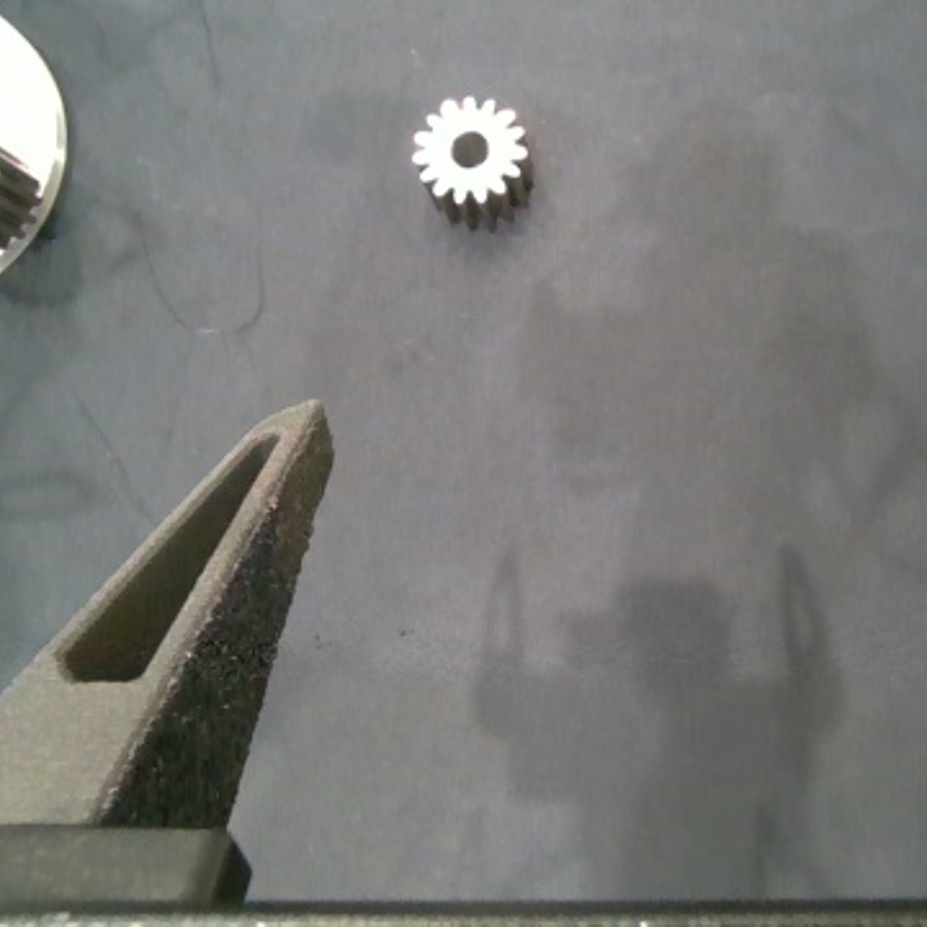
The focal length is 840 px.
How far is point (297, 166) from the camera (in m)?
0.339
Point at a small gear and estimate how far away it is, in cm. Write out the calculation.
Pixel: (469, 145)
Endpoints: (443, 106), (509, 216)
Size in the image = √((509 − 443)² + (216 − 106)²) = 128 px
Real size ≈ 4.6 cm
Distance = focal length × real size ÷ size in the image = 840 × 4.6 ÷ 128 = 30.2 cm
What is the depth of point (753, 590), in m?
0.309
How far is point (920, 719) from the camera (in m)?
0.300
